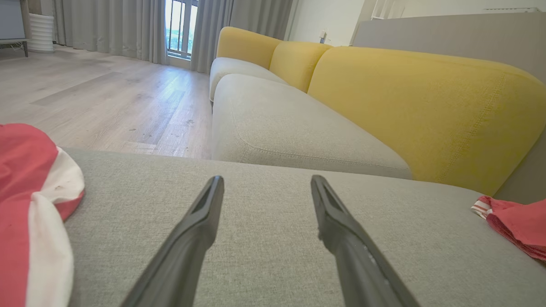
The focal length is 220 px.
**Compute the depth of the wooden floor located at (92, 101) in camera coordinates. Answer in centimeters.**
~136 centimetres.

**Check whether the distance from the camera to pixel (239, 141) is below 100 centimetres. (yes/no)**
Yes.

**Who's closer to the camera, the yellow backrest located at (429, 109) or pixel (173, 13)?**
The yellow backrest located at (429, 109).

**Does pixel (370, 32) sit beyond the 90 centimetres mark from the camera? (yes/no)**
Yes.

